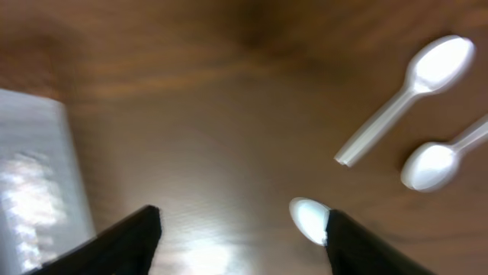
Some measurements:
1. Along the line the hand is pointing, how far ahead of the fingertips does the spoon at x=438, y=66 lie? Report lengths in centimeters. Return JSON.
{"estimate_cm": 19.2}
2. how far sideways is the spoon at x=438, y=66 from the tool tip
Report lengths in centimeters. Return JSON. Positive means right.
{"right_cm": 20.3}
